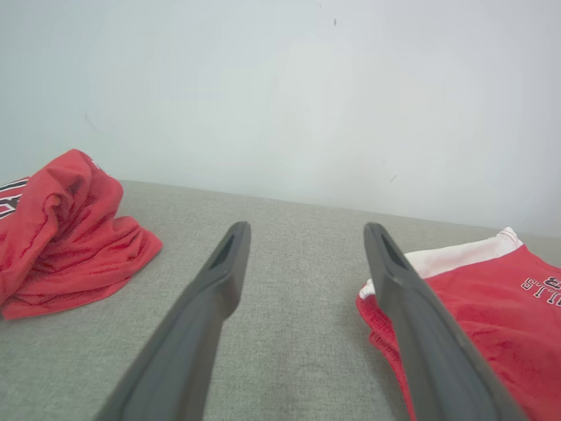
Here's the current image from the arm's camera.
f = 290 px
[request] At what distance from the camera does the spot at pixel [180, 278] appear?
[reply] Judging by eye, the spot at pixel [180, 278] is 242 millimeters from the camera.
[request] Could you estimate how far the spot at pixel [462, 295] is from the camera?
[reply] The spot at pixel [462, 295] is at a depth of 265 millimeters.
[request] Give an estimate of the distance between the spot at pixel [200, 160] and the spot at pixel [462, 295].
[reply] The real-world distance between the spot at pixel [200, 160] and the spot at pixel [462, 295] is approximately 485 millimeters.
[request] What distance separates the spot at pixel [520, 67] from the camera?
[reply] From where the picture was taken, the spot at pixel [520, 67] is about 481 millimeters away.
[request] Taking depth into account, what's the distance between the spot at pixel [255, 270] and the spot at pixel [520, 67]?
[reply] Between the spot at pixel [255, 270] and the spot at pixel [520, 67], the distance is 596 millimeters.
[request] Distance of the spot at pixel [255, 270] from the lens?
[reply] The spot at pixel [255, 270] lies at roughly 260 millimeters from the camera.
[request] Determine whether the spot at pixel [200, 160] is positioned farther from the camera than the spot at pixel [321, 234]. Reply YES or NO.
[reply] YES
